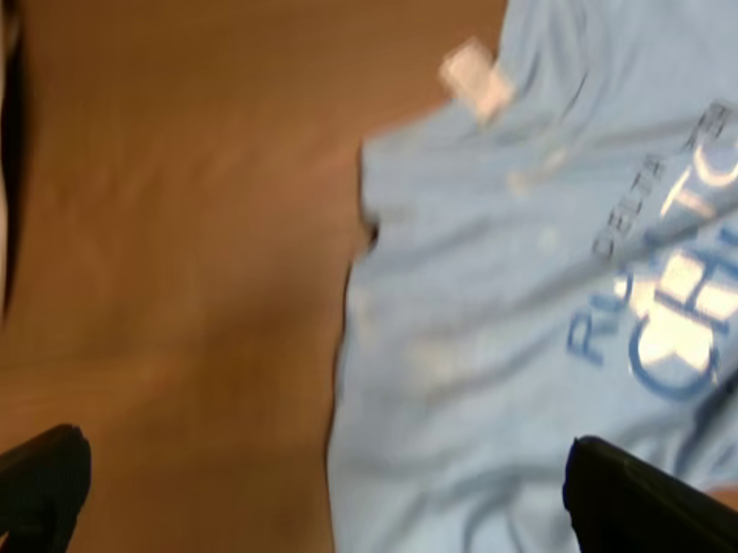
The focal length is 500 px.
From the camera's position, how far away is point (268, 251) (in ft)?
1.048

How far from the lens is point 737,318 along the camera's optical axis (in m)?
0.336

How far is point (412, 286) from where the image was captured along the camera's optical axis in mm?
324

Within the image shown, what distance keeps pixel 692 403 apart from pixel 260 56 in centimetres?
35.8

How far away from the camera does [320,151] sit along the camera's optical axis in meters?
0.324

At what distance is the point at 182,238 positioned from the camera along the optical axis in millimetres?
316

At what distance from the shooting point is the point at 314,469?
1.038ft

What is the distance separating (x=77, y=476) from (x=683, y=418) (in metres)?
0.356

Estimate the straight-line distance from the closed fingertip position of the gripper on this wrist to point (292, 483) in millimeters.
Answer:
245

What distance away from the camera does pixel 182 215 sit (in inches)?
12.47

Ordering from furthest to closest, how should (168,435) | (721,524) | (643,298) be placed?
1. (643,298)
2. (168,435)
3. (721,524)

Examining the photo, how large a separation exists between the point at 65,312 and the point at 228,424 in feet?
0.424

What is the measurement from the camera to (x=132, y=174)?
0.316m

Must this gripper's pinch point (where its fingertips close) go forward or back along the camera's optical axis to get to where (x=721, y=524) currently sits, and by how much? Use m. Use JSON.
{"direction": "back", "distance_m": 0.029}

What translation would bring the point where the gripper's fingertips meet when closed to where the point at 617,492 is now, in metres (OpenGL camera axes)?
(0.048, -0.001, 0.012)

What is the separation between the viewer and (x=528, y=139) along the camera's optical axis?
1.089 feet

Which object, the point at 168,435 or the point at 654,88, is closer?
the point at 168,435

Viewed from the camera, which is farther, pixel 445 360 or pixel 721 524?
pixel 445 360

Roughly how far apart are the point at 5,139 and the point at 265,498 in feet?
0.957

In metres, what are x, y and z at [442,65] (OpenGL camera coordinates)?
(0.047, 0.138, -0.330)

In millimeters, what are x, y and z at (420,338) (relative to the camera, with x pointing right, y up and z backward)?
(32, -40, -323)

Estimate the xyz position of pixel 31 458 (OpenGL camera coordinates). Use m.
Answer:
(-0.053, -0.029, -0.074)

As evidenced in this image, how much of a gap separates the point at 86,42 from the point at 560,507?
43.3 cm

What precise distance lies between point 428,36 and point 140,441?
1.063ft

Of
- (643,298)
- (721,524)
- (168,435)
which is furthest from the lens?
(643,298)

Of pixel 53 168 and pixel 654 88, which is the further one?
pixel 654 88

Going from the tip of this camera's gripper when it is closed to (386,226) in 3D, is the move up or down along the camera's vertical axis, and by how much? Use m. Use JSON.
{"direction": "up", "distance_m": 0.066}
